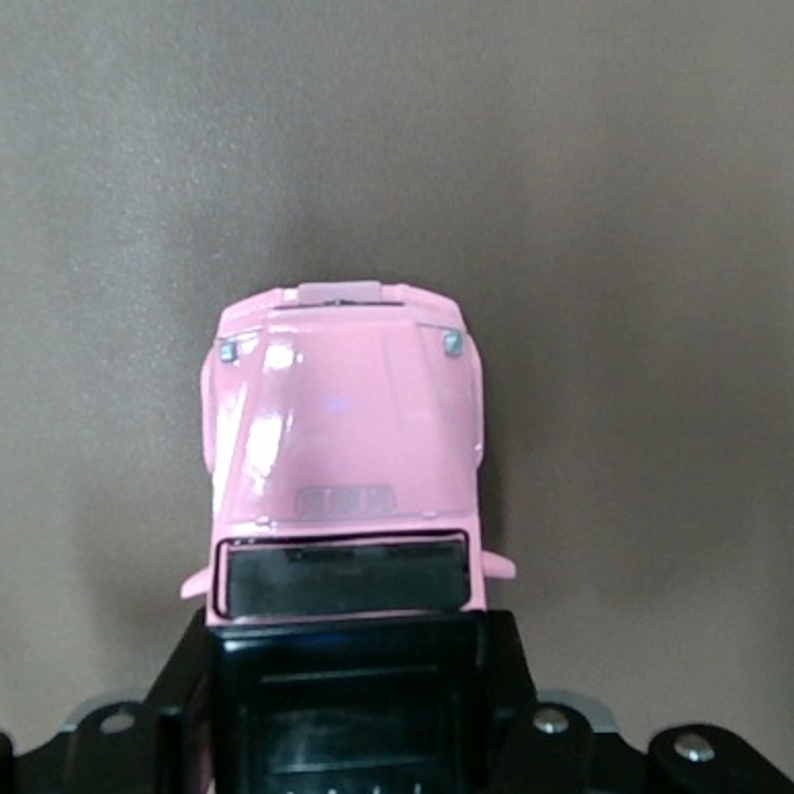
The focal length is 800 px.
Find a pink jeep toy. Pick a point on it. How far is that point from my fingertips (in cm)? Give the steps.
Where the fingertips would meet: at (353, 648), depth ≈ 16.4 cm
Pink jeep toy: at (340, 385), depth ≈ 13.0 cm
Ahead = object depth − fingertip depth = 13.0 − 16.4 = -3.4 cm
Right of the fingertips ≈ 0.0 cm
Down from the fingertips ≈ -5.6 cm
Straight-line distance = √(ahead² + right² + down²) = √((-3.4)² + 0.0² + (-5.6)²) = 6.6 cm
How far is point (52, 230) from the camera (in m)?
0.156
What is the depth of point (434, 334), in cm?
13.3
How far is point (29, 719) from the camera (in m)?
0.164
